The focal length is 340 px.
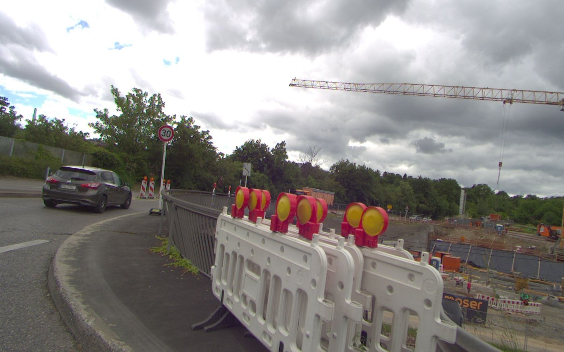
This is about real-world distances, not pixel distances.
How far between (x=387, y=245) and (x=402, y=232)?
59.0 metres

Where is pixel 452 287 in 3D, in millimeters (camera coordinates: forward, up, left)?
(39028, -12604, -20059)

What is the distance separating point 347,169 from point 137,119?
170ft

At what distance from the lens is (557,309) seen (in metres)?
34.5

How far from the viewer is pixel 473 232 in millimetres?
69034

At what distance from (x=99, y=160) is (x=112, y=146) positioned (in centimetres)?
712

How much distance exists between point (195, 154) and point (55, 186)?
3062cm

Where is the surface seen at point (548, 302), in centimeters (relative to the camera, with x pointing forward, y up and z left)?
(3637, -1356, -2964)

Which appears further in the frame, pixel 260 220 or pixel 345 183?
pixel 345 183

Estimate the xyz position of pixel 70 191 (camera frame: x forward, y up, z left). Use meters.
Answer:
(11.30, -0.48, 6.74)

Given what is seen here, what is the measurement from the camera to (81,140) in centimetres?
3054

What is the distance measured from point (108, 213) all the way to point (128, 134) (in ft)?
94.9

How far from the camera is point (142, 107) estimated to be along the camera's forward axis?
41.0 meters

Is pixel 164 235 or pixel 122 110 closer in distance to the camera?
pixel 164 235

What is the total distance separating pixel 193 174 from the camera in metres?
44.7

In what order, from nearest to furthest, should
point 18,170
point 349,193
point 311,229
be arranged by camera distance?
point 311,229
point 18,170
point 349,193

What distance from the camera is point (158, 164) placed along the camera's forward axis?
40136mm

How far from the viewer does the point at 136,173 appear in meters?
36.9

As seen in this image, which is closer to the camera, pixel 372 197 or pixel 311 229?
pixel 311 229

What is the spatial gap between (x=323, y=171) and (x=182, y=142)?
3926cm

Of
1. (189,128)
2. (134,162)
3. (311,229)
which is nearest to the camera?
(311,229)

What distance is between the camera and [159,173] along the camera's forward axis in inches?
1612

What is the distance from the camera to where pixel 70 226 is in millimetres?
8865
